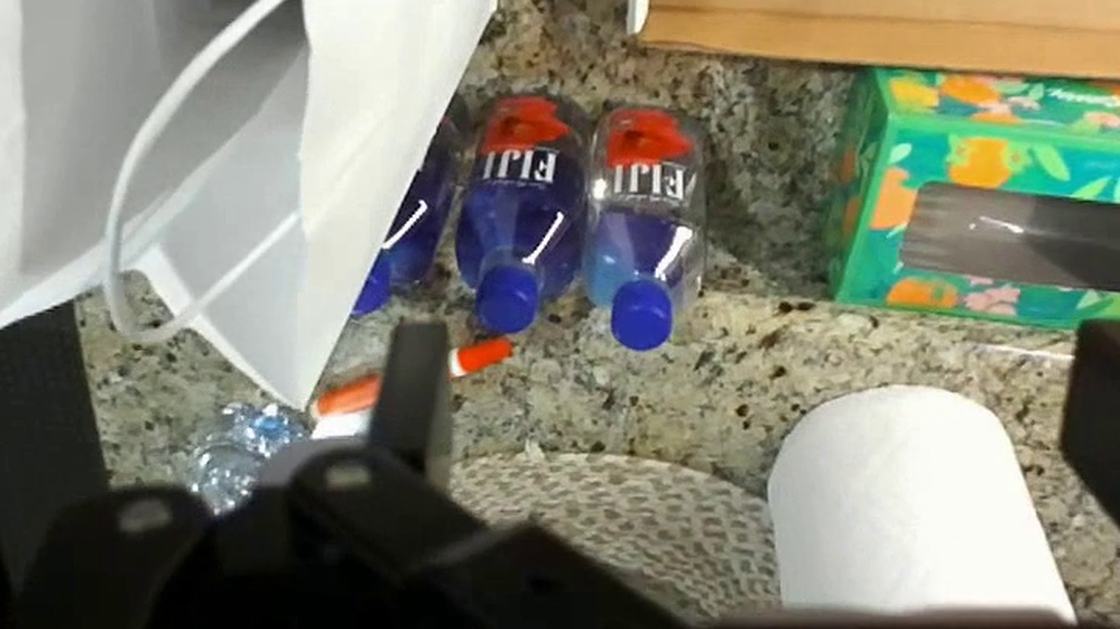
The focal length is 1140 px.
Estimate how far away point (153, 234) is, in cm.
38.8
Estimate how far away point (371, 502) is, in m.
0.112
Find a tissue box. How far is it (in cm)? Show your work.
Pixel: (1049, 203)
Endpoints: (1060, 328), (1087, 82)
Span in pixels = √((1087 - 1060)² + (328 - 82)²) = 247 px
Real span ≈ 13.6 cm
Depth = focal length · real span / span in pixels = 1140 · 13.6 / 247 = 62.8 cm
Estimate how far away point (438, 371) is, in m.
0.142
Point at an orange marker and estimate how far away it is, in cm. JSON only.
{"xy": [474, 358], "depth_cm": 64.8}
